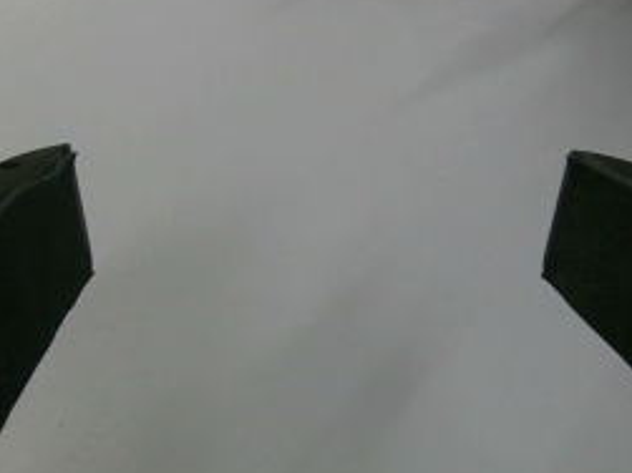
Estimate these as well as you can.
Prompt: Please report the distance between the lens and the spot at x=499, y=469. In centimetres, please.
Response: 18.0 centimeters

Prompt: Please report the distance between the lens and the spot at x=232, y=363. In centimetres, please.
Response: 20.0 centimeters

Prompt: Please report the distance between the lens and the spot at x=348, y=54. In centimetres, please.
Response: 30.0 centimeters

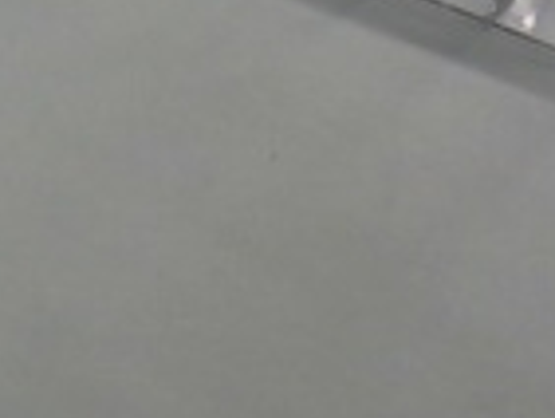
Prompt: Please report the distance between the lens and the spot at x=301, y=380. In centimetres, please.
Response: 21.4 centimeters

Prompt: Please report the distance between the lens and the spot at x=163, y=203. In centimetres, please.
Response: 25.0 centimeters

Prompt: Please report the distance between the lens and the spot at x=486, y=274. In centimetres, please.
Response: 23.8 centimeters

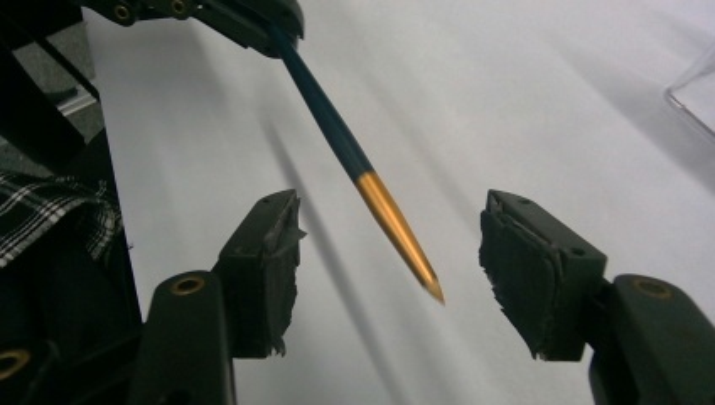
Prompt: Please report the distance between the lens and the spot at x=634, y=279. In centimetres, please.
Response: 6.7 centimeters

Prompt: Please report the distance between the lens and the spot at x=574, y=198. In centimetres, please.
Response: 18.3 centimeters

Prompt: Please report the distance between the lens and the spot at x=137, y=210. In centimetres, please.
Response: 21.3 centimeters

